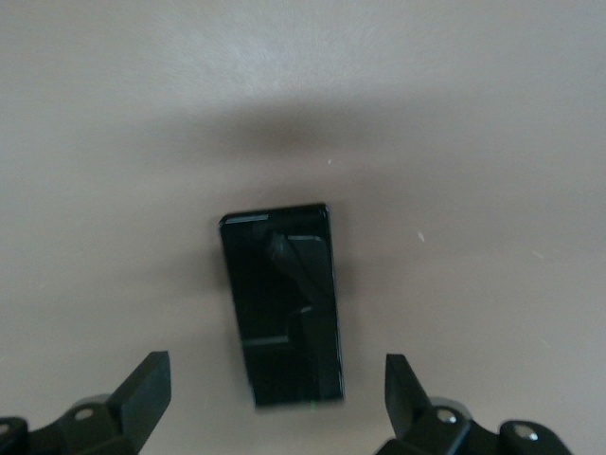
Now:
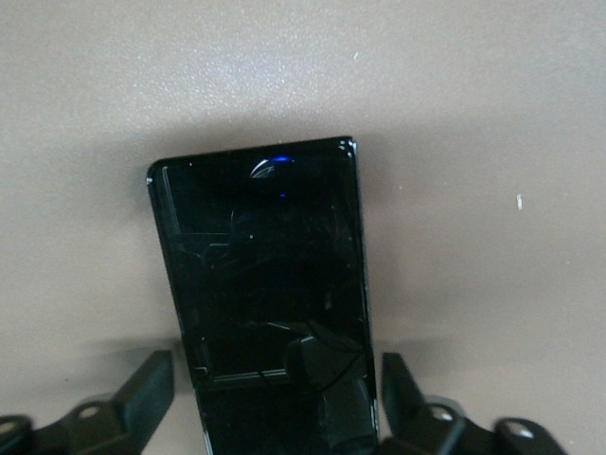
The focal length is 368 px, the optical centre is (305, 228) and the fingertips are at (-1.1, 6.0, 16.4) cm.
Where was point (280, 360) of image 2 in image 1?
[283, 328]
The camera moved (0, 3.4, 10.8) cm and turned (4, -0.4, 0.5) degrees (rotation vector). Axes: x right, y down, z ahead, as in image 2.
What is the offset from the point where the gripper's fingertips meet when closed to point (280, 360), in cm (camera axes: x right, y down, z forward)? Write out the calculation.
Same point in image 1: (283, 328)
Lens distortion: small
Corrected for the turn = (283, 328) rotated by (-4, 0.4, -0.5) degrees = (286, 356)
Parallax in x = 286 - 280 = 6 px, too small to triangulate
Estimated depth ≈ 13.6 cm
Right of the camera = (x - centre x) * depth / focal length = (280 - 305) * 13.6 / 368 = -0.9 cm
Down from the camera = (y - centre y) * depth / focal length = (360 - 228) * 13.6 / 368 = 4.9 cm
Offset = (right, down, depth) - fingertips = (-0.9, 4.9, 13.6) - (-1.1, 6.0, 16.4) = (0.2, -1.1, -2.8) cm
Would the fingertips close on that exact spot? maybe
